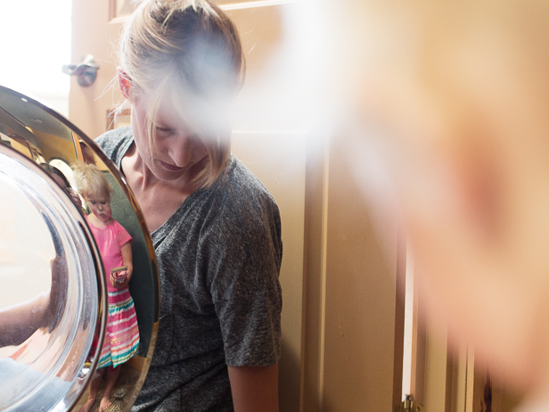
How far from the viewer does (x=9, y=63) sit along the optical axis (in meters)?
2.48

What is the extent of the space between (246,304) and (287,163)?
0.30 metres

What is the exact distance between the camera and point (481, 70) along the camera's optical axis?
0.79m

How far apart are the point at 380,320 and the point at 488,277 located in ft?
0.68

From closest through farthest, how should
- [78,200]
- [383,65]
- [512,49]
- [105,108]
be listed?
[78,200] → [512,49] → [383,65] → [105,108]

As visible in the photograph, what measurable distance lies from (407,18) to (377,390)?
0.64 meters

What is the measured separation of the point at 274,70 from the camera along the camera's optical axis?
1002 millimetres

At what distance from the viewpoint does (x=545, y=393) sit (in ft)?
2.65

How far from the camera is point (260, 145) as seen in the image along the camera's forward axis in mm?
1034

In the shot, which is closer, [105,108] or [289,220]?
[289,220]

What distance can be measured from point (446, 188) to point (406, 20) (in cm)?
28

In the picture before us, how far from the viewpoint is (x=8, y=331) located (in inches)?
27.3

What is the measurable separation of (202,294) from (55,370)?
0.79 feet

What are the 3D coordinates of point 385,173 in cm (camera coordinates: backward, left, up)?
(-93, -19, 6)

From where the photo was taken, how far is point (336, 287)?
0.99 metres

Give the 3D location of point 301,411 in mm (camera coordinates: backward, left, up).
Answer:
(-1033, -51, -384)

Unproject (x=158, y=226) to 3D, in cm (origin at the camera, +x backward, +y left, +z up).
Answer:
(-85, 18, -3)

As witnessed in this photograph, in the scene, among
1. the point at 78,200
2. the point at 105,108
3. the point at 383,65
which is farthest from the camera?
the point at 105,108

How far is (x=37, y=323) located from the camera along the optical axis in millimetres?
703

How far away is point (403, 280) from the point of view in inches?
37.3

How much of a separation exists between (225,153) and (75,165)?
302 millimetres

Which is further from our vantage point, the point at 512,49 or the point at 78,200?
the point at 512,49

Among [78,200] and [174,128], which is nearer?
[78,200]
